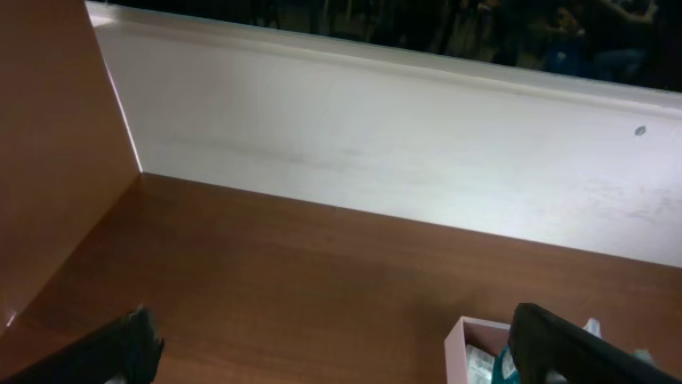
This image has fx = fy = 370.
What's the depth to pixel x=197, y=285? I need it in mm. It's about 725 millimeters away.
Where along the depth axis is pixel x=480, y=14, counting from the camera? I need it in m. It's about 0.657 meters away.
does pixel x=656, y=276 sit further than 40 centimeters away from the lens yes
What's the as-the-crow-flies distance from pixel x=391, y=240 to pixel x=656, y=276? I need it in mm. approx 626 millimeters
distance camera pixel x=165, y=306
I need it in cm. Maybe 68.4 centimeters.
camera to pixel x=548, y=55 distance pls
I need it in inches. It's about 26.8 inches away.
